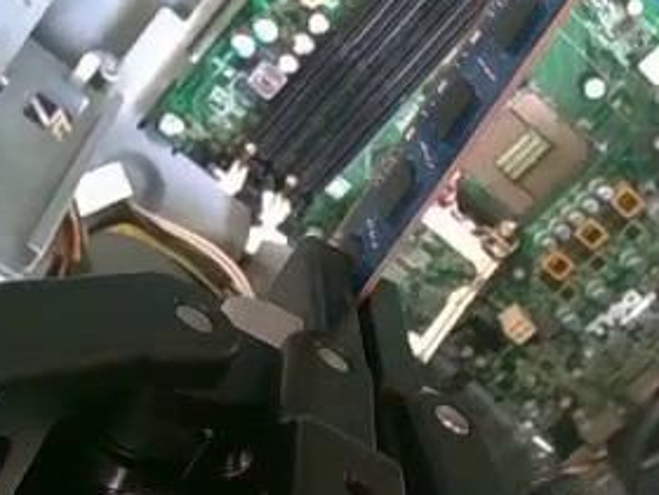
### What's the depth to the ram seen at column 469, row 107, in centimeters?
Its depth is about 14.6 centimeters.

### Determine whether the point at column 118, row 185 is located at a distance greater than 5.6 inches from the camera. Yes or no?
Yes

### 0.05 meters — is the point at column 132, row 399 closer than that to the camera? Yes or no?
No

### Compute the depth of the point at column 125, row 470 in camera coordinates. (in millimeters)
About 105 millimeters.

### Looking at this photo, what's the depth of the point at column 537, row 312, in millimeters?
Its depth is about 399 millimeters.

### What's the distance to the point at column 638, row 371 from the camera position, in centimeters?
About 41.6 centimeters.

